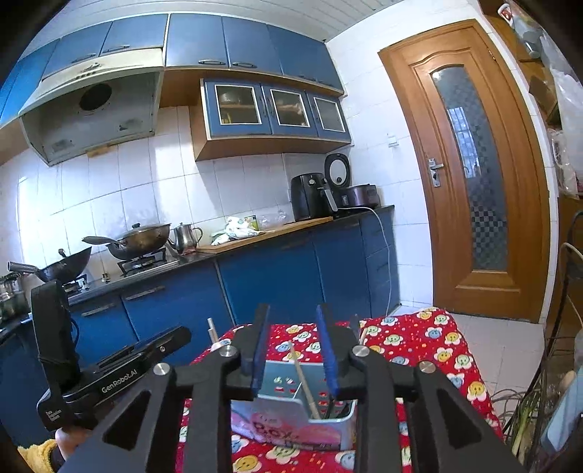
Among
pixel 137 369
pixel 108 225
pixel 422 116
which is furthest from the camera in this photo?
pixel 422 116

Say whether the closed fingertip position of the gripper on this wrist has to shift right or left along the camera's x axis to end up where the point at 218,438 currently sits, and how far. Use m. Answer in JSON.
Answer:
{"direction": "left", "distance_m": 0.022}

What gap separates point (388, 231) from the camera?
145.0 centimetres

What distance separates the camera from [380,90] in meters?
1.19

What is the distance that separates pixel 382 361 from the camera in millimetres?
72

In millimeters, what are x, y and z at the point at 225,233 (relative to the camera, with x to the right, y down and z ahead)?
(-286, -83, 929)

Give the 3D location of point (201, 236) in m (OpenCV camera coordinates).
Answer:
(-0.488, -0.086, 1.130)

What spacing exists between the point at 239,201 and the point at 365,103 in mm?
1176

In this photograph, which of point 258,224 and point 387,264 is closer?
point 258,224

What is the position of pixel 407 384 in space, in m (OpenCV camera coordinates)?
(0.043, 0.049, 0.064)

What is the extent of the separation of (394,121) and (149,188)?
1599 millimetres

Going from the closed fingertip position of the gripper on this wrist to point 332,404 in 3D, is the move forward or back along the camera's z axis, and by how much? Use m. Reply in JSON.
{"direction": "forward", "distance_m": 0.115}

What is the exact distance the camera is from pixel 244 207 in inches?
54.34

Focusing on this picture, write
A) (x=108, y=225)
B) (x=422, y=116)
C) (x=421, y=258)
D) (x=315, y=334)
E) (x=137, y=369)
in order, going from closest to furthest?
(x=137, y=369), (x=315, y=334), (x=108, y=225), (x=422, y=116), (x=421, y=258)

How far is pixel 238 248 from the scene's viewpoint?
833mm

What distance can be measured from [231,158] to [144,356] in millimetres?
1394

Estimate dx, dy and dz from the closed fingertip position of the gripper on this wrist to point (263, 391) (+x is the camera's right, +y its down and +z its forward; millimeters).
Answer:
(-43, 164, 148)

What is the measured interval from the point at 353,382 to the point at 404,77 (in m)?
1.68

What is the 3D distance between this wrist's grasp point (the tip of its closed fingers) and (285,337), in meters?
0.41

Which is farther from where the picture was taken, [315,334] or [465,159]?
[465,159]

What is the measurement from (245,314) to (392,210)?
48.04 inches

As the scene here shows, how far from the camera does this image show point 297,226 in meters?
0.96

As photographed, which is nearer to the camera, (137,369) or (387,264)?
(137,369)

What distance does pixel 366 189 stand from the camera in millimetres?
1389

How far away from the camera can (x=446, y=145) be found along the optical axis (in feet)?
3.26

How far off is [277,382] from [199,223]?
1.14 metres

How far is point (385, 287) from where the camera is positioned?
146.2cm
